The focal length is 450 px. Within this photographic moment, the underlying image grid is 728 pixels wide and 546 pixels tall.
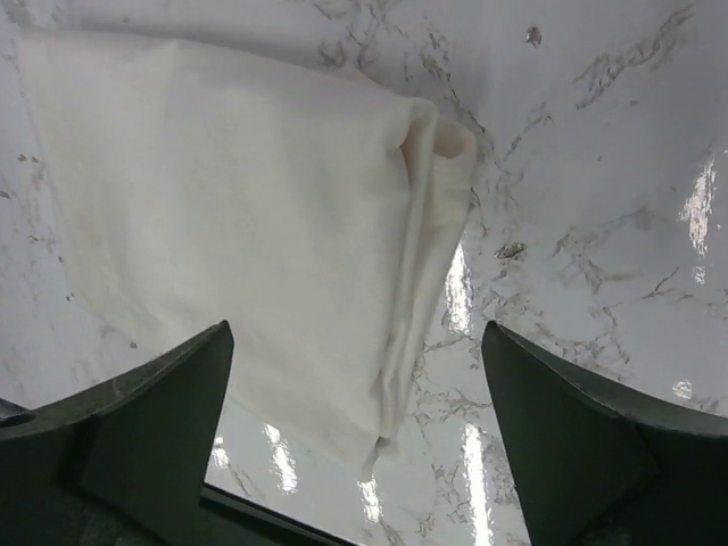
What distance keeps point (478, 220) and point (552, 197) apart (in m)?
0.03

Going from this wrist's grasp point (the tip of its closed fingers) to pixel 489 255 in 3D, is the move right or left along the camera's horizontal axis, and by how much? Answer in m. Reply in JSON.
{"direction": "right", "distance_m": 0.059}

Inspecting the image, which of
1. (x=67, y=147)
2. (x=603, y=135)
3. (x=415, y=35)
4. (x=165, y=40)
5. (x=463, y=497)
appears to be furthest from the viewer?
(x=67, y=147)

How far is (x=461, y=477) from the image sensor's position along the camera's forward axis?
25.2 cm

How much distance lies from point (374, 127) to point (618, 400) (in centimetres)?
11.9

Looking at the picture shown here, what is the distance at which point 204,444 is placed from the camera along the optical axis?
4.83 inches

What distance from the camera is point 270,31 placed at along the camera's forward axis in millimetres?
215

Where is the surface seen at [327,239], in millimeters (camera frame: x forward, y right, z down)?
(207, -16, -16)

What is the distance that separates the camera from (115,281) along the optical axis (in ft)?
1.02

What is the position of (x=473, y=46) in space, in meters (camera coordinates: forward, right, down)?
(0.172, 0.044, -0.089)

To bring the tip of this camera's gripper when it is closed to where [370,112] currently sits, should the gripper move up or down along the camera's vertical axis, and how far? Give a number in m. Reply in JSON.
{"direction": "up", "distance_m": 0.080}

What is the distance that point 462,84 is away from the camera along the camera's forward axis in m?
0.18

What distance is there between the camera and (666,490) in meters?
0.06

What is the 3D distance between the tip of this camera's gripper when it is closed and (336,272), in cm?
6.9

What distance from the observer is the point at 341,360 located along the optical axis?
238 millimetres

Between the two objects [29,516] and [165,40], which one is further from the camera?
[165,40]

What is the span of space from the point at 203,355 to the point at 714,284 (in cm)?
17.7

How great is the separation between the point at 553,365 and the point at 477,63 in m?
0.12

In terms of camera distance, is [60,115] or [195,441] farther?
[60,115]

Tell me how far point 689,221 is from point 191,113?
0.721 feet

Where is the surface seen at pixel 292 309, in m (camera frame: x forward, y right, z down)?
(0.241, -0.037, 0.019)

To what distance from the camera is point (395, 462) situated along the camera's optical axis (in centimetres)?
27.5

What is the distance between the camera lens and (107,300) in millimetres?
331

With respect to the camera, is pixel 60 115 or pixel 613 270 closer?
pixel 613 270

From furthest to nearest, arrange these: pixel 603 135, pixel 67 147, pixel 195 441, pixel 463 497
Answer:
1. pixel 67 147
2. pixel 463 497
3. pixel 603 135
4. pixel 195 441

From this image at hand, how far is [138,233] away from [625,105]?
26.5 centimetres

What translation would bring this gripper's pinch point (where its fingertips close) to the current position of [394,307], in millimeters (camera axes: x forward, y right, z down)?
(72, 18, -4)
